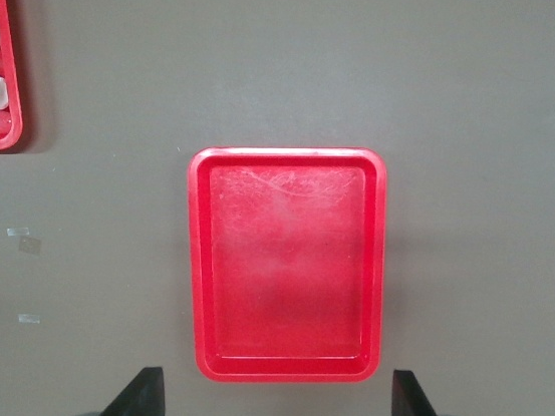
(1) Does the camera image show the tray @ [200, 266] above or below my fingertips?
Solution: above
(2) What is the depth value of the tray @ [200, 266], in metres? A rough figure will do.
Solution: 0.54
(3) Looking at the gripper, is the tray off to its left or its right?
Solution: left
